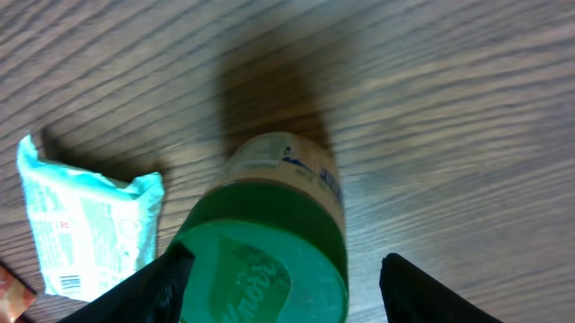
Can you tell how far the point at [502, 75] is from the camera? A rough figure will do. Spell it out. Fifteen centimetres.
Next: the point at [121, 125] or the point at [453, 31], which is closer to the camera? The point at [453, 31].
what depth is the point at [72, 262] at
A rough figure will do. Spell it out. Eighteen centimetres.
